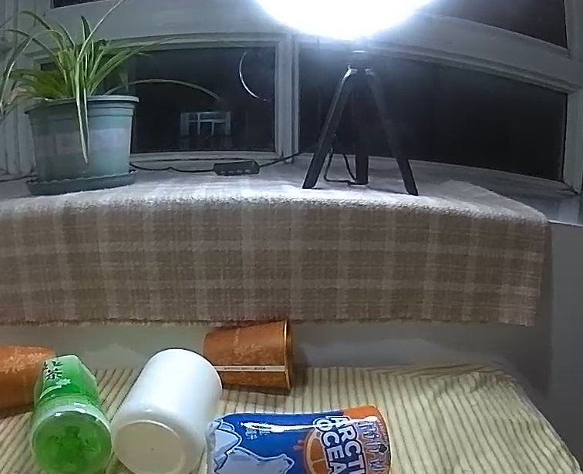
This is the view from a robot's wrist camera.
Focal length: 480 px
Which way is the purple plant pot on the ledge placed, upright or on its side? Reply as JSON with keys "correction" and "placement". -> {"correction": "the plant pot is grey-green, not purple", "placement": "upright"}
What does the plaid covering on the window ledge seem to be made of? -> It seems to be made of woven fabric.
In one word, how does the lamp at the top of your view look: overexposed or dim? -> Overexposed
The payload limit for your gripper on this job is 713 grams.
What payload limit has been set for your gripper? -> The payload limit is 713 grams.
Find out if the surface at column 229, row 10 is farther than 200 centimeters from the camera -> No.
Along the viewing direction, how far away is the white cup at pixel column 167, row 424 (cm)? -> 31.1 centimeters.
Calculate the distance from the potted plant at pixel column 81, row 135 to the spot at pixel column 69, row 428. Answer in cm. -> 36.1 centimeters.
